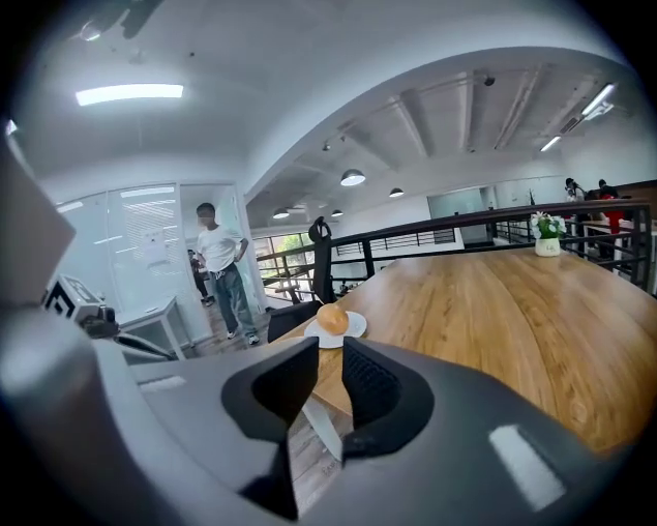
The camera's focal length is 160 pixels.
Operator: what depth is point (328, 333) at
[millimeters] Just the number.
Robot: 351
Operator: Would you say the bun at pixel (331, 319) sits under 200 mm away from the camera? Write 1 for yes and 0 for no.
Robot: 0
Operator: Tell me whether point (238, 163) is closer to the camera than point (393, 302). Write 1 for yes and 0 for no.
Robot: 0
Operator: Which has more distance from the camera: point (365, 130) or point (406, 170)?
Robot: point (406, 170)
Operator: Need depth of point (416, 347) from the camera. [millimeters] Just the number.
Robot: 245
Operator: Next, the distance between point (365, 130) and the bun at pixel (331, 319). [millimeters] Just the number.
Robot: 4502
